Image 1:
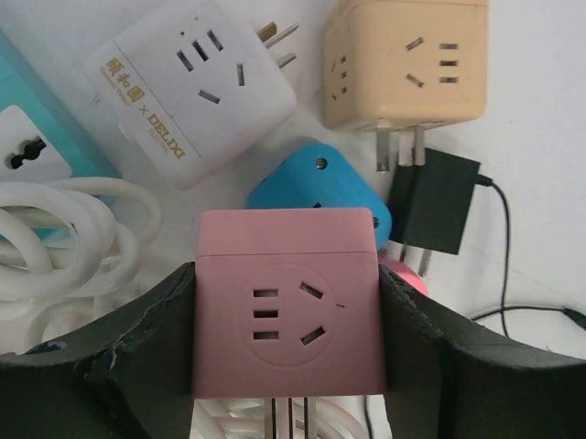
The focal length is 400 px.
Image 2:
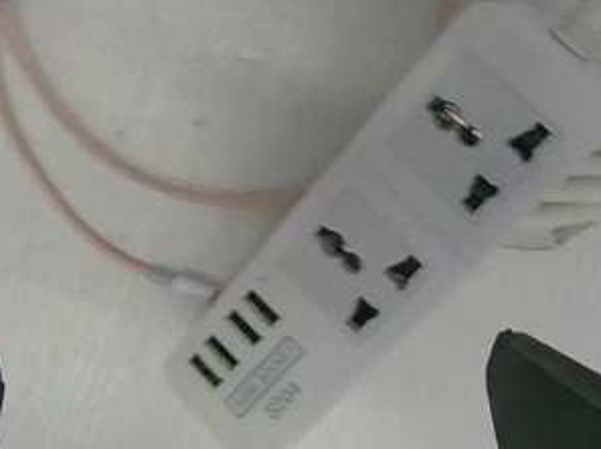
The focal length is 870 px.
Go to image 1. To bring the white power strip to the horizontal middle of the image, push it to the right.
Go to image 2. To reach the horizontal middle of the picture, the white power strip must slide left.
